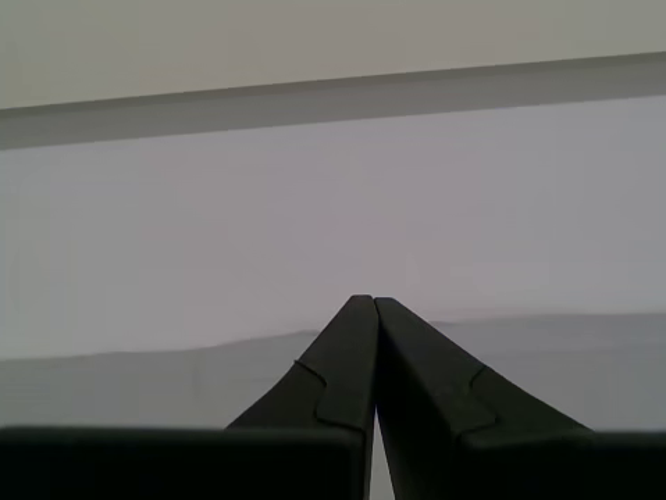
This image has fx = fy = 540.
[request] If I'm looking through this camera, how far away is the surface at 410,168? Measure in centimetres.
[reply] 49.1 centimetres
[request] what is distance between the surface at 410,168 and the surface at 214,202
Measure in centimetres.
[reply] 18.8 centimetres
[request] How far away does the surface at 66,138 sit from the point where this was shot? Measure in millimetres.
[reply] 492 millimetres
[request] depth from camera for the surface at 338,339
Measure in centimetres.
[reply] 8.5 centimetres
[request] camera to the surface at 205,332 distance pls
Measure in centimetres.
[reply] 57.4 centimetres
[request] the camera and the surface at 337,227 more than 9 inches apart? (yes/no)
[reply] Yes
